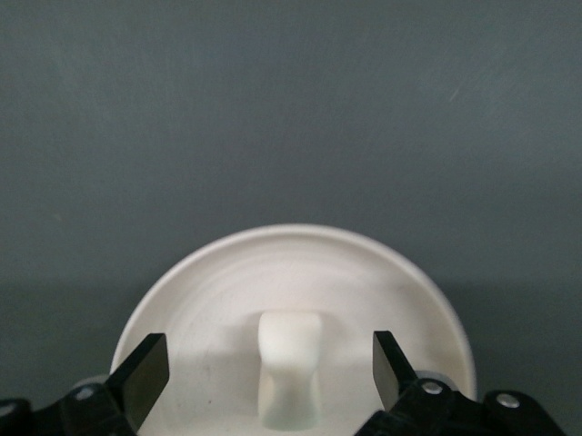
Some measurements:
Operator: How far back from the lens is the bun at <290, 376> (cm)?
Robot: 19.8 cm
Operator: I want to know how far the surface at <413, 249> is from the camera. (Unit: cm)
Robot: 20.9 cm
Operator: For this image, determine the depth of the surface at <183, 291>. (Unit: cm)
Robot: 19.3 cm
Operator: What's the camera's distance to the surface at <382, 238> (cm)?
Robot: 20.8 cm
Operator: Need depth of the surface at <233, 418> from the camera. (Unit: cm)
Robot: 20.7 cm
Operator: Any idea how far the bun at <290, 376> is from the surface at <413, 249> (cm)?
Robot: 10.2 cm
Operator: Distance of the surface at <333, 329> from camera < 8.6 cm?
Robot: No
